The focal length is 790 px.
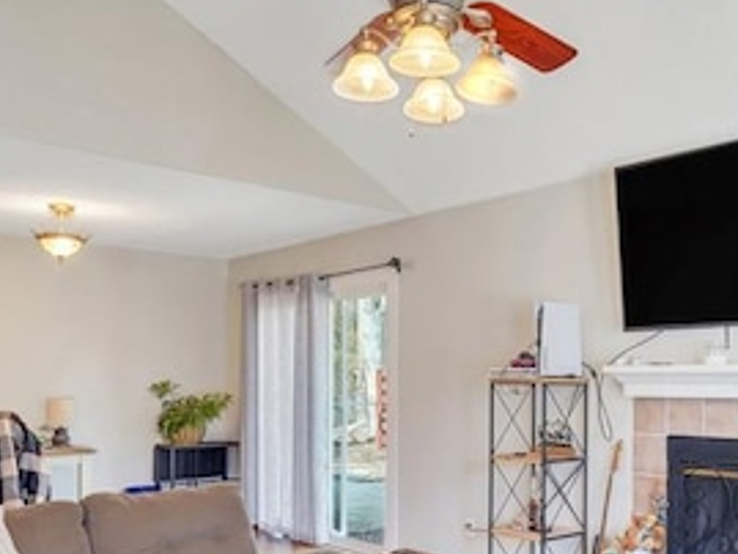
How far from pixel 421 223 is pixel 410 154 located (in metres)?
0.72

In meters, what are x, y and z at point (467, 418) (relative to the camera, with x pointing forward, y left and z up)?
(5.00, -0.65, -0.92)

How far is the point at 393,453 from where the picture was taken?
555 cm

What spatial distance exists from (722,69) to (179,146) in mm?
2776

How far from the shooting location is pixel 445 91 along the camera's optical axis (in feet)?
7.93

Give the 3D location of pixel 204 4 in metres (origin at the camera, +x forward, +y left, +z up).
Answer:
(4.42, 0.77, 1.34)

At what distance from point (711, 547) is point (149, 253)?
5.48 metres

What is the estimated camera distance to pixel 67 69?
4250mm

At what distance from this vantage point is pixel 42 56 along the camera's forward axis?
419 cm

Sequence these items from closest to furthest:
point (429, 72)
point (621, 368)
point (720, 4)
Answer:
point (429, 72), point (720, 4), point (621, 368)

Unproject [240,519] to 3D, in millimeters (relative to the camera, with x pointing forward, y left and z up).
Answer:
(3474, 538, -1063)

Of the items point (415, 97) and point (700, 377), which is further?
point (700, 377)

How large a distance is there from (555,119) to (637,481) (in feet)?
6.31

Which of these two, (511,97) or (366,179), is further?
(366,179)

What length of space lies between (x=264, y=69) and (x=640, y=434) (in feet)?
9.42

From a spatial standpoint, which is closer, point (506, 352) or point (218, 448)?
point (506, 352)

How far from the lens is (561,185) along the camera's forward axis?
451cm

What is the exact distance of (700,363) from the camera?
363 centimetres

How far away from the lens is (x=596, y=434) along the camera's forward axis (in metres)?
4.17

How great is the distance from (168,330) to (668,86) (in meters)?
5.16

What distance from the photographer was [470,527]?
4.51m

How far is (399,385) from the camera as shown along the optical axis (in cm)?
559

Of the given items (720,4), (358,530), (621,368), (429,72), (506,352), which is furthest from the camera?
(358,530)
